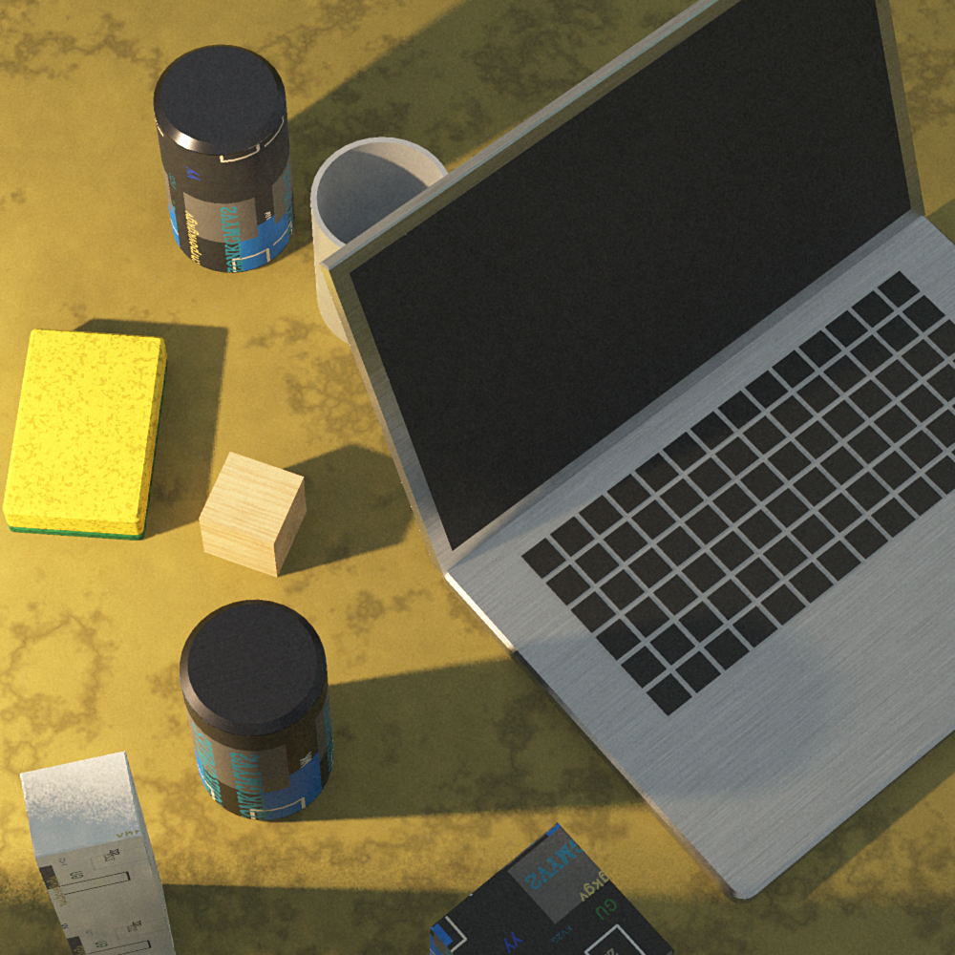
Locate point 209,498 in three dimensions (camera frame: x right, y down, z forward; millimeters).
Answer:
(-132, 11, 1334)

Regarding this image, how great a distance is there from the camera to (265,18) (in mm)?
1511

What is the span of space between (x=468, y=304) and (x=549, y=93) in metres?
0.261

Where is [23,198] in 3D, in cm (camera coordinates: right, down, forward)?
(-24.5, -15.1, 145.6)

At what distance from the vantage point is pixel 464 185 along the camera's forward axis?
1.235m

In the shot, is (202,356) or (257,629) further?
(202,356)

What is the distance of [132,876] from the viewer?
115.2 centimetres

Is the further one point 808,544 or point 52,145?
point 52,145

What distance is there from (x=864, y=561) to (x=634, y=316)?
0.169 m

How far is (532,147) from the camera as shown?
1249 mm

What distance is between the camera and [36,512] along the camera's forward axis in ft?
4.416

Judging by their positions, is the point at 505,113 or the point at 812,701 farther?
the point at 505,113

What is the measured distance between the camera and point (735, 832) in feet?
4.238

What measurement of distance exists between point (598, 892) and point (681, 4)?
614 mm

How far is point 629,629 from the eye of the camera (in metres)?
1.336

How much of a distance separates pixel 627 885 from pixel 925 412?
11.72 inches

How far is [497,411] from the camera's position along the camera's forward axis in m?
1.317
